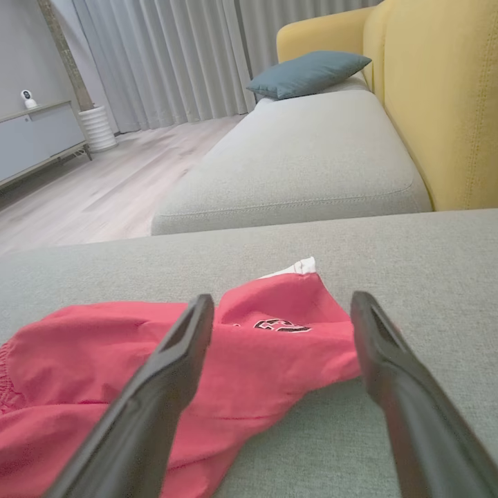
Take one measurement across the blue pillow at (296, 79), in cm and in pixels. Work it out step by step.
Physical span ≈ 54.1 cm
Opposite edges: (255, 94), (363, 55)
Span in the image = sqrt((363 - 255)^2 + (94 - 55)^2) = 115 px
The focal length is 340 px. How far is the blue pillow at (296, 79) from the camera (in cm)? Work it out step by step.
Distance = focal length * physical span / span in the image = 340 * 54.1 / 115 = 159.9 cm
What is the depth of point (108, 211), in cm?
175.7
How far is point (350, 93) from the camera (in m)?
1.37
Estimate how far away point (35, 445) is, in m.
0.20
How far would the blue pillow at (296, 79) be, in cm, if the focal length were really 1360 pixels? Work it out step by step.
Distance = focal length * physical span / span in the image = 1360 * 54.1 / 115 = 639.8 cm
